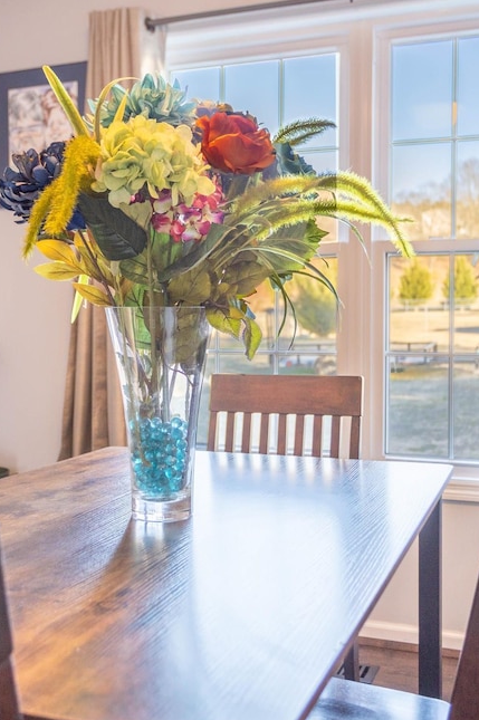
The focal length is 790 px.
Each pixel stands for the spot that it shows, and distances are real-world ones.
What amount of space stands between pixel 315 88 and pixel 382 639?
2107 millimetres

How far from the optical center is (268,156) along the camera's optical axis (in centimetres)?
119

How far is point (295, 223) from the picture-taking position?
50.6 inches

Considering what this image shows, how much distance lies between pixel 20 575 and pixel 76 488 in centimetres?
54

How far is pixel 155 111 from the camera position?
1.20 m

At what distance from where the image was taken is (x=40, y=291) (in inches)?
133

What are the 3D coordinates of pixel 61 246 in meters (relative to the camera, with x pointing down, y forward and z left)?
(-0.19, 1.28, 0.29)

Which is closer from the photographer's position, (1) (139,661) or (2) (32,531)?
(1) (139,661)

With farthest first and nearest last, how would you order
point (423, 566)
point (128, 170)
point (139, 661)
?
point (423, 566), point (128, 170), point (139, 661)

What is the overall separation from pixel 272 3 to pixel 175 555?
243 cm

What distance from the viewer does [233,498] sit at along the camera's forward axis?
1483 mm

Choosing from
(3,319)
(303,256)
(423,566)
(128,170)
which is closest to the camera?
(128,170)

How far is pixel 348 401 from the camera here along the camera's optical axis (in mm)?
2055

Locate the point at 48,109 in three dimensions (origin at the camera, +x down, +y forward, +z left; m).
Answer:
(-1.06, 3.32, 0.81)

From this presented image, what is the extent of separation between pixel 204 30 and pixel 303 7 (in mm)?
419

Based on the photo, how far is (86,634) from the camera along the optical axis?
0.85 metres

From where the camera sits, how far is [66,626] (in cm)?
86

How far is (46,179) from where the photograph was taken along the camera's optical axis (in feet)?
3.92

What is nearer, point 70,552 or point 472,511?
point 70,552

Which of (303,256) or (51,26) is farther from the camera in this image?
(51,26)

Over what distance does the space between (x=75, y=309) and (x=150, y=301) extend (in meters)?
0.19

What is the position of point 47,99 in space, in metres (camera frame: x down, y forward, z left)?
(-1.11, 3.33, 0.82)

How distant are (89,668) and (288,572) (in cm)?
36
